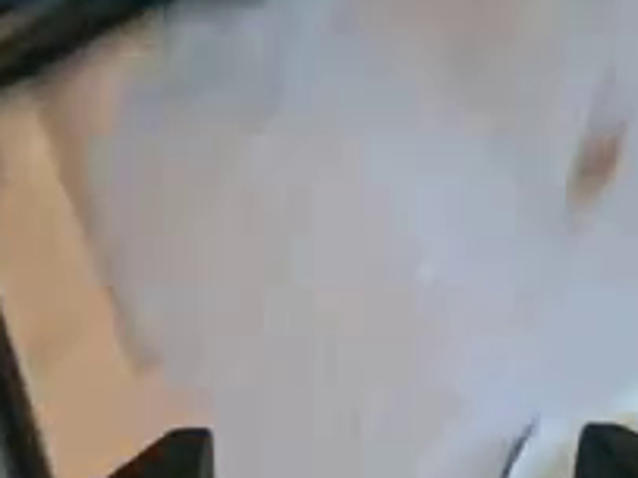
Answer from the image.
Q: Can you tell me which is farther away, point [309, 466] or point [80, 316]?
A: Point [80, 316].
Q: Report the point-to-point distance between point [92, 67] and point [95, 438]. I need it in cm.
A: 22.1cm.
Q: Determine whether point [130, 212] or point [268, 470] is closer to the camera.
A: Point [268, 470].
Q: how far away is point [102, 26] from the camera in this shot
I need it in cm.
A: 58.3cm.
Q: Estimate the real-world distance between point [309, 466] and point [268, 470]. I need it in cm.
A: 1.8cm.
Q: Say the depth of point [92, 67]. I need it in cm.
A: 57.6cm.
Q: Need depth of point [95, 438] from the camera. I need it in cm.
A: 45.8cm.
